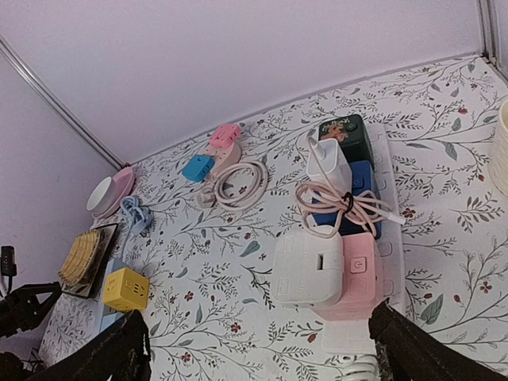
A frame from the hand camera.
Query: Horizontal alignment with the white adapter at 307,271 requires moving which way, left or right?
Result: Right for the white adapter at 307,271.
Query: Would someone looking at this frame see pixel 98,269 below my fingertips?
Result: No.
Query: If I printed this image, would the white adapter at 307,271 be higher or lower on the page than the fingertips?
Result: In the image, the white adapter at 307,271 appears higher than the fingertips.
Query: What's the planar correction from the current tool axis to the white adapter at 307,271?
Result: It's 3.8 cm right and 5.2 cm down in the gripper's frame.
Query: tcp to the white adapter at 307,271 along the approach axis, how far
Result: Still 8.7 cm.
